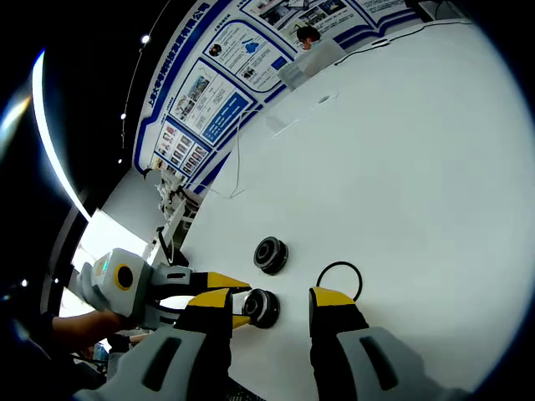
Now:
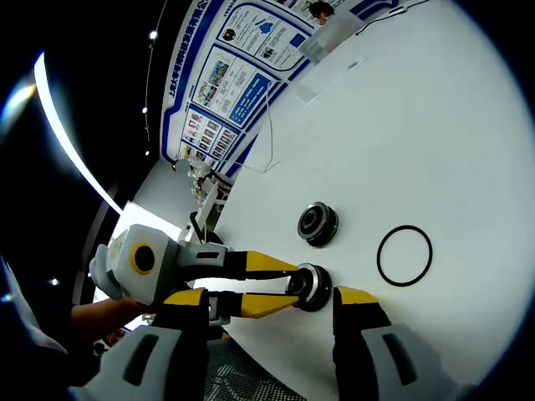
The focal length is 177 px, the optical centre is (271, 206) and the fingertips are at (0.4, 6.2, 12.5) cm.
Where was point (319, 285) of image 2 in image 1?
[267, 307]
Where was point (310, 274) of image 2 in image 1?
[261, 298]
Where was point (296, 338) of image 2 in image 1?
[253, 350]
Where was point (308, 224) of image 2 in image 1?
[261, 255]
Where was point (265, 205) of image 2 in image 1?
[228, 232]
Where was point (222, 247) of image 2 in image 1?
[188, 269]
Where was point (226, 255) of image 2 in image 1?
[191, 275]
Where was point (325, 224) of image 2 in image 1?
[276, 256]
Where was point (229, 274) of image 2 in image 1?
[193, 291]
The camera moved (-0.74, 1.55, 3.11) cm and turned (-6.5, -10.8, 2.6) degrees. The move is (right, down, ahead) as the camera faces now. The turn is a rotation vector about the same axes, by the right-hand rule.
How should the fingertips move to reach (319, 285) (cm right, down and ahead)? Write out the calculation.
Match in image 1: (267, 307)
Lens distortion: too large to triangulate
Depth by eye ≈ 13.0 cm
Right of the camera ≈ 3.9 cm
Down from the camera ≈ 6.4 cm
Offset = (right, down, depth) - fingertips = (3.9, 6.4, 13.0) - (0.4, 6.2, 12.5) = (3.5, 0.2, 0.5) cm
Between the fingers? maybe
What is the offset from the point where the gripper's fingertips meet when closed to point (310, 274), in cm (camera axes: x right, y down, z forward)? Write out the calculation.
Match in image 1: (261, 298)
Lens distortion: too large to triangulate
Depth by eye ≈ 14.0 cm
Right of the camera ≈ 3.4 cm
Down from the camera ≈ 5.8 cm
Offset = (right, down, depth) - fingertips = (3.4, 5.8, 14.0) - (0.4, 6.2, 12.5) = (3.0, -0.4, 1.5) cm
Between the fingers? maybe
